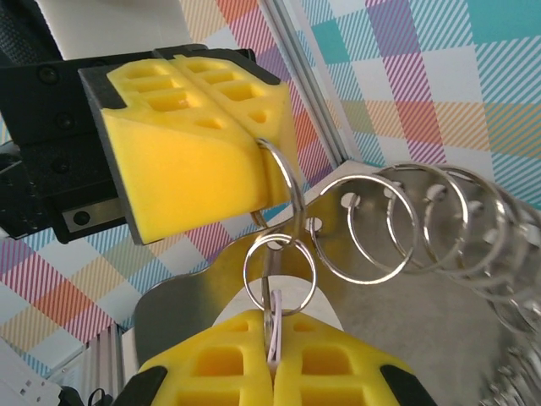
<question>which of the spot at pixel (445, 79) and the key seen at (272, 339) does the camera see from farther away
Answer in JSON.</question>
<answer>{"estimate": "spot at pixel (445, 79)"}</answer>
<question>Straight-line distance, the key seen at (272, 339) to the spot at pixel (46, 66) in cm? Answer in JSON.</question>
<answer>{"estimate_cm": 10.9}</answer>
<question>Okay, how far behind the spot at pixel (46, 66) does the spot at pixel (449, 49) sit in cm? Answer in JSON.</question>
<answer>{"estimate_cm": 37.8}</answer>
<question>Okay, the spot at pixel (349, 75) versus the spot at pixel (467, 65): which one's closer to the camera? Answer in JSON.</question>
<answer>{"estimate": "spot at pixel (467, 65)"}</answer>
<question>Please estimate how far the spot at pixel (227, 35) lies from the spot at pixel (349, 75). Report lengths in cm. Answer in JSON.</question>
<answer>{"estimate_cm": 28.2}</answer>
